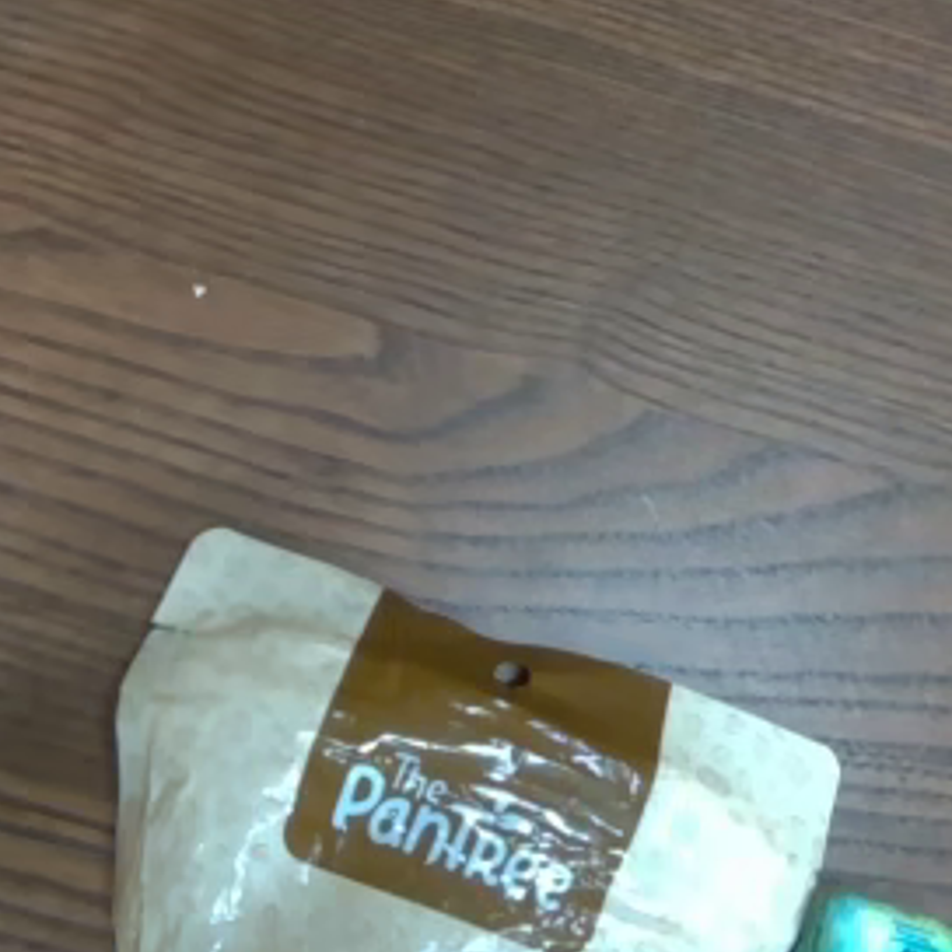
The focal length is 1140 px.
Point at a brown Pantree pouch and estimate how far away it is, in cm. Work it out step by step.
Pixel: (442, 852)
Opposite edges: (121, 845), (789, 947)
Span in pixels = √((789 − 121)² + (947 − 845)²) = 676 px
Physical span ≈ 14.0 cm
Distance = focal length × physical span / span in pixels = 1140 × 14.0 / 676 = 23.6 cm
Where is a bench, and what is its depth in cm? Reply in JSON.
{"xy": [757, 257], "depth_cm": 28.5}
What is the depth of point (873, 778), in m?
0.27
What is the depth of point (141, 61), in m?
0.28
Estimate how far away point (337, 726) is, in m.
0.23
